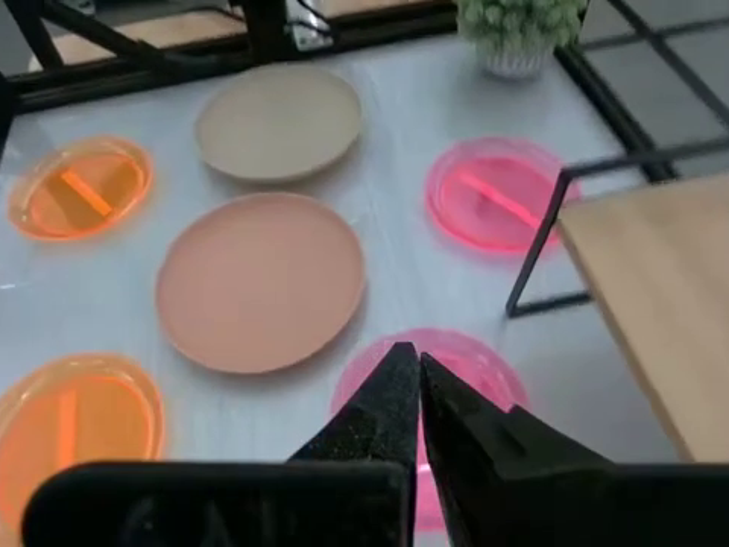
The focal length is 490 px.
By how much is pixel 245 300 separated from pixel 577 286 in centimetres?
30.9

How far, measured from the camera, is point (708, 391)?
245 mm

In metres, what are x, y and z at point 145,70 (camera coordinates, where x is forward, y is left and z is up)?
(0.667, 0.298, 0.275)

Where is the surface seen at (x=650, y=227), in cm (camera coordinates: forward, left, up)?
(30.4, -17.7, 2.9)

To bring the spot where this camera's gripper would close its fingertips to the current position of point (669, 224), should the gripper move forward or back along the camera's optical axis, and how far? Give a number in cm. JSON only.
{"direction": "forward", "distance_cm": 19.5}

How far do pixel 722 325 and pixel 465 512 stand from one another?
263 millimetres

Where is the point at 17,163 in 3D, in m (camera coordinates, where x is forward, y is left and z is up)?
(0.600, 0.426, 0.135)

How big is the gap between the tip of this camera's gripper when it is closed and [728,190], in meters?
0.312

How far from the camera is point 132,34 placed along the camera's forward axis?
0.719 meters

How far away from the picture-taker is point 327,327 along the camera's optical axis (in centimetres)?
44.2

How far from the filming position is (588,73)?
0.602 m

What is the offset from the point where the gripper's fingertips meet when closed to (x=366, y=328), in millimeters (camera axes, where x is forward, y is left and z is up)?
(332, 8, -30)

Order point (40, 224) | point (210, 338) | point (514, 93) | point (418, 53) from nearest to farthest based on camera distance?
point (210, 338) → point (40, 224) → point (514, 93) → point (418, 53)

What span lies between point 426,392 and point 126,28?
82.9 cm

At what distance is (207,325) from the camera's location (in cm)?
45.1

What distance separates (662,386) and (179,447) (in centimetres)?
34.1

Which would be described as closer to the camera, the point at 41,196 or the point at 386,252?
the point at 386,252

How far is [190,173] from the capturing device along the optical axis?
0.568m

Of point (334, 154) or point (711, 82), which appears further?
point (711, 82)

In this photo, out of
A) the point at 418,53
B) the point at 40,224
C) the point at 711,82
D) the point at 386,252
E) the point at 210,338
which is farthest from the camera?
the point at 711,82

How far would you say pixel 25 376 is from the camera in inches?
17.10

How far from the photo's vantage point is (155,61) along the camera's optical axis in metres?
0.647

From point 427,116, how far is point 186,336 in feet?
1.231

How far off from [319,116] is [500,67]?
8.89 inches

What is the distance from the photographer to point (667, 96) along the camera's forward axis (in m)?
1.639

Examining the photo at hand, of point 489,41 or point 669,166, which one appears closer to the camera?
point 669,166

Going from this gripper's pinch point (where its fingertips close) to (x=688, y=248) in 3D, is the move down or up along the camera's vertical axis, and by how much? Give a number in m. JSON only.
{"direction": "up", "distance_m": 0.034}
